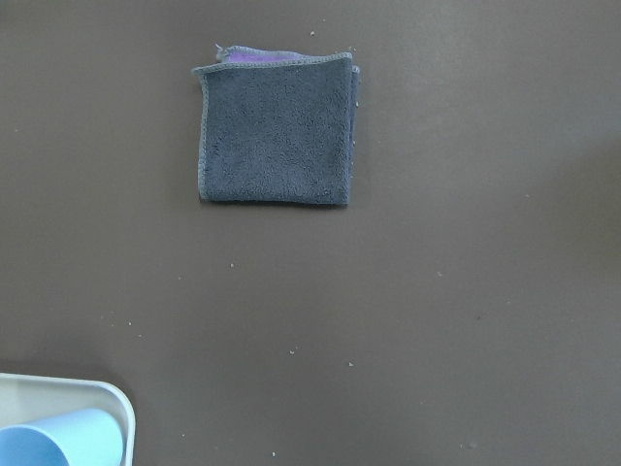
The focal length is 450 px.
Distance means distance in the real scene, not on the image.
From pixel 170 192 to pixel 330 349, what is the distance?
185mm

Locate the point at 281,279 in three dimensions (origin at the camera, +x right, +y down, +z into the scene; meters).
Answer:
(-0.024, 0.038, 0.361)

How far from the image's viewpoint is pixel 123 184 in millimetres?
383

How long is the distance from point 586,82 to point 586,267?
14.9 cm

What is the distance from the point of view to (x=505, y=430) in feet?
1.085

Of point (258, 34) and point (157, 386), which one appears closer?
point (157, 386)

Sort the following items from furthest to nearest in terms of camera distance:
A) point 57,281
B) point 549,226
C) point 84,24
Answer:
point 84,24
point 57,281
point 549,226

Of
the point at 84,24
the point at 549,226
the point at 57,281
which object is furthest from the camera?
the point at 84,24

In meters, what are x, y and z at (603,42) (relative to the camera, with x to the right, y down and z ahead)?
(0.237, -0.154, 0.362)

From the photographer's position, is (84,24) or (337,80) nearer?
(337,80)

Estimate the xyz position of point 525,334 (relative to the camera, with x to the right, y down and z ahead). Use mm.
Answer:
(161, 78, 338)

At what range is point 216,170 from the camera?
36.4 cm

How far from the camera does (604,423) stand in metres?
0.325

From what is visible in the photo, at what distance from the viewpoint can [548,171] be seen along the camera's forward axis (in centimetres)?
35.3

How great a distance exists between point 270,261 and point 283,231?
0.027m

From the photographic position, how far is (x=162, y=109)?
38.9 cm

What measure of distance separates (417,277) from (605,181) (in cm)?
16.4

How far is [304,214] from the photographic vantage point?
0.366 m

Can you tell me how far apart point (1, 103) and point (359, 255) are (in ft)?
1.148

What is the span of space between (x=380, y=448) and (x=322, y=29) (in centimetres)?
34.3

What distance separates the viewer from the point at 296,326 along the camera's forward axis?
35.5 centimetres

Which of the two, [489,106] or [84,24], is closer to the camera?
[489,106]

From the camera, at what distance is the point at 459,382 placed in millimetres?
338
